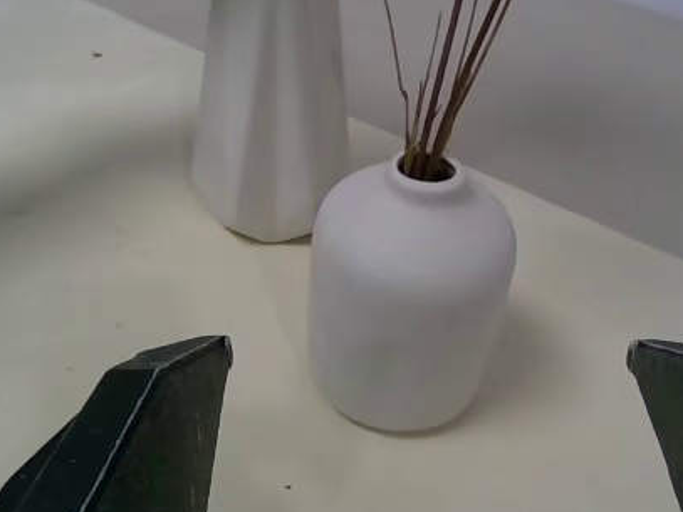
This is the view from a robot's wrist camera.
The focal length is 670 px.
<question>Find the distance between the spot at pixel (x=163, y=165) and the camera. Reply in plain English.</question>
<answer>The distance from the camera to the spot at pixel (x=163, y=165) is 15.4 inches.</answer>
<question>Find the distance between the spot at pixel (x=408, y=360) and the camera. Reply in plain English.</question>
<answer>The distance from the camera to the spot at pixel (x=408, y=360) is 8.8 inches.</answer>
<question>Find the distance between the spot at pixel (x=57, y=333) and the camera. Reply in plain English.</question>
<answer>The distance from the camera to the spot at pixel (x=57, y=333) is 11.2 inches.</answer>
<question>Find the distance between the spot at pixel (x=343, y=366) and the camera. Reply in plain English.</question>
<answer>The distance from the camera to the spot at pixel (x=343, y=366) is 9.2 inches.</answer>
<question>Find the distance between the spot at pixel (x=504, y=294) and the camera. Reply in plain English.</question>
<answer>The distance from the camera to the spot at pixel (x=504, y=294) is 9.1 inches.</answer>
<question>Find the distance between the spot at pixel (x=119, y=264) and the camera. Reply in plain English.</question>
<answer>The distance from the camera to the spot at pixel (x=119, y=264) is 12.7 inches.</answer>
